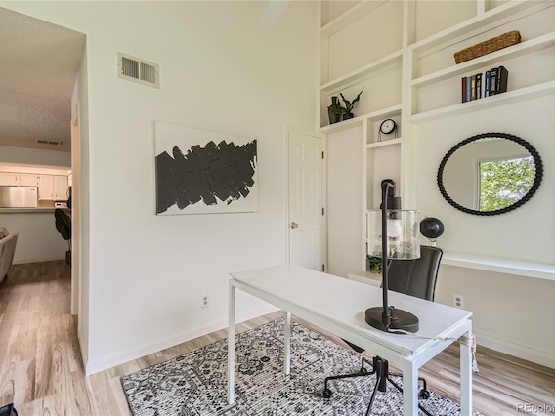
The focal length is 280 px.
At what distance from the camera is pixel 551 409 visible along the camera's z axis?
1732 mm

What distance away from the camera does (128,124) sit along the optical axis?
2.14 meters

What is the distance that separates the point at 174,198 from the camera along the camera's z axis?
236cm

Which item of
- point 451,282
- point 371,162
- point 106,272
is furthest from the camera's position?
point 371,162

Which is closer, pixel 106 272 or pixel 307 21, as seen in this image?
pixel 106 272

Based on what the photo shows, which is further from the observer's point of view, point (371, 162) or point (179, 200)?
point (371, 162)

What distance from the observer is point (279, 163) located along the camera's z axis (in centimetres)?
320

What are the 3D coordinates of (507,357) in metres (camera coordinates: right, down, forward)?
(1.84, 1.20, 2.31)

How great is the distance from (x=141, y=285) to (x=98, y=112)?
1368 millimetres

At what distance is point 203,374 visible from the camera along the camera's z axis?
1974mm

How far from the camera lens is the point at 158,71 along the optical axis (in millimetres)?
2305

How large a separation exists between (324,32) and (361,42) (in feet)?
1.79

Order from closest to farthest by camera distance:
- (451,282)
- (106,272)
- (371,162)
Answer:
(106,272)
(451,282)
(371,162)

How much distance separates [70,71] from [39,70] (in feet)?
0.85

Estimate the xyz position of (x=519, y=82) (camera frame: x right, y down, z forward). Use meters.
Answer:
(1.92, -1.00, 2.29)

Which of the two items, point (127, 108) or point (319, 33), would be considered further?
point (319, 33)

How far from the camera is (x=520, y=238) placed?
7.51ft

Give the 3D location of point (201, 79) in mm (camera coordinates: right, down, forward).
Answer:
(-707, -1193, 2557)

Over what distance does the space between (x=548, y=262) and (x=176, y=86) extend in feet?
10.7

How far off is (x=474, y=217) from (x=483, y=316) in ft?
2.85

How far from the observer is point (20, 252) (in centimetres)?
553

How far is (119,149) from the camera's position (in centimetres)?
210

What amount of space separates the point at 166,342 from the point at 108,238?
1.03 meters
